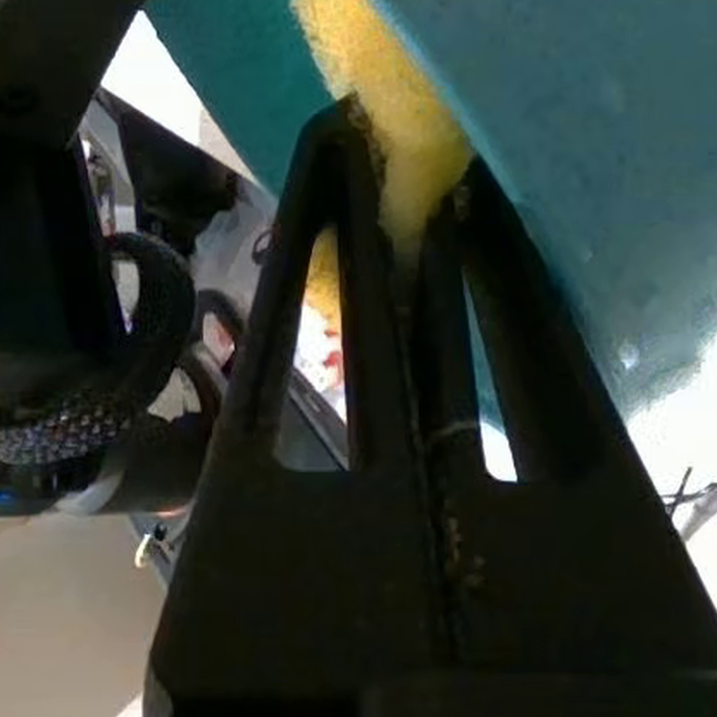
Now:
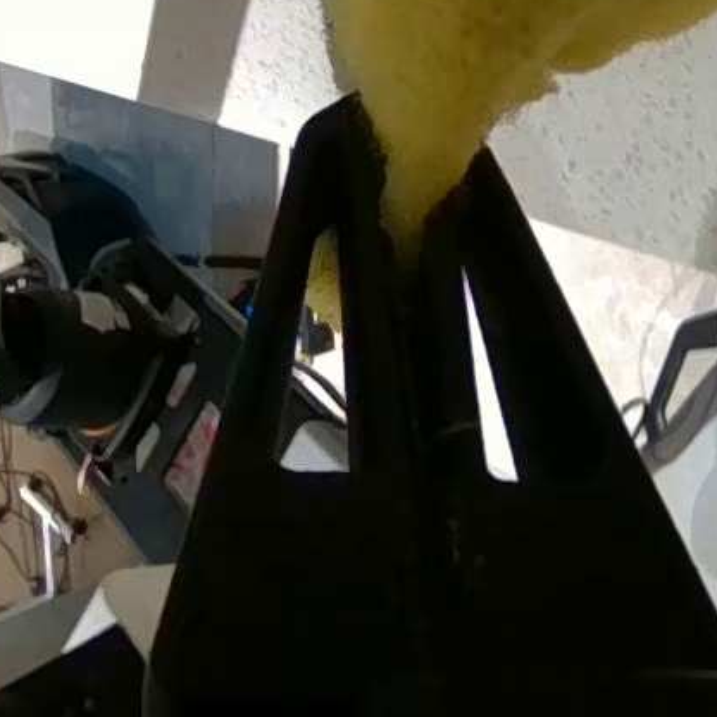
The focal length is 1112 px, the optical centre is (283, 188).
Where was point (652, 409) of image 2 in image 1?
out of view
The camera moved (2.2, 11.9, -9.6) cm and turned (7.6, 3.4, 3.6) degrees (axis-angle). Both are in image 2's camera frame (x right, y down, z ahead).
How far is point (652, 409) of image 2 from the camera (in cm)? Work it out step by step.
Match in image 1: out of view, so can't triangulate
Depth by eye ≈ 118.3 cm
